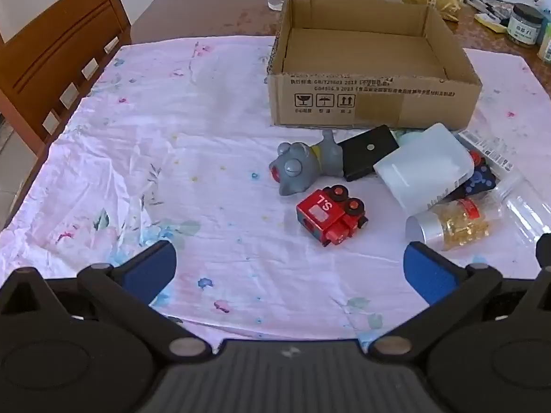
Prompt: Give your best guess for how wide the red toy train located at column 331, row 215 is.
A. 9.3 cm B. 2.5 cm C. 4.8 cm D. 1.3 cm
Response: C.

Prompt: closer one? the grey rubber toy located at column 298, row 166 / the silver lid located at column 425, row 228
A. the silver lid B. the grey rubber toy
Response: A.

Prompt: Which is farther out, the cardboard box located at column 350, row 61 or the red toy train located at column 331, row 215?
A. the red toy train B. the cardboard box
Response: B.

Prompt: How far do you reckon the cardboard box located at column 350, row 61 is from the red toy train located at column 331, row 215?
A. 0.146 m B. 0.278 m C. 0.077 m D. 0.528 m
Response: B.

